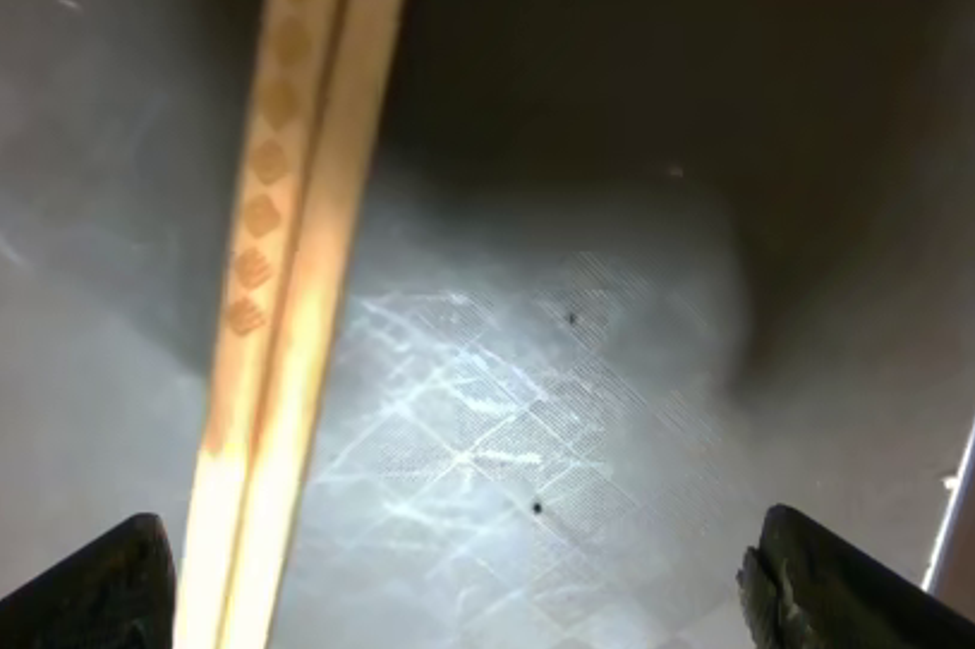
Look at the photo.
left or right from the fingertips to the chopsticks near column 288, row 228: left
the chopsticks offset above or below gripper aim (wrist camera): up by 0.037 meters
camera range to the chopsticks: 0.101 meters
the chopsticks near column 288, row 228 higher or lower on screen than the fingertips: higher
